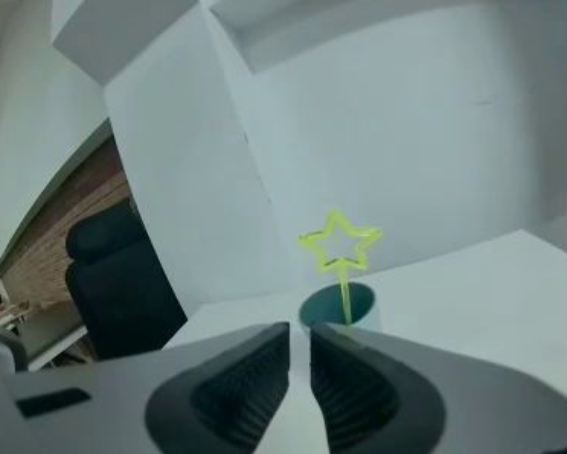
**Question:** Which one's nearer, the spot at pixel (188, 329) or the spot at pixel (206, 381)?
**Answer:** the spot at pixel (206, 381)

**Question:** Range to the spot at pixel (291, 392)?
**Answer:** roughly 26.0 cm

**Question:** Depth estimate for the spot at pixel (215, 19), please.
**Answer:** roughly 42.9 cm

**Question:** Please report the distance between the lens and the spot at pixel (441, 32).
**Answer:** roughly 40.0 cm

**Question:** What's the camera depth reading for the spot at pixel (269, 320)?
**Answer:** roughly 43.7 cm

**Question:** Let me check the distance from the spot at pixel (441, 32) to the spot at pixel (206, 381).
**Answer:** roughly 77.1 cm

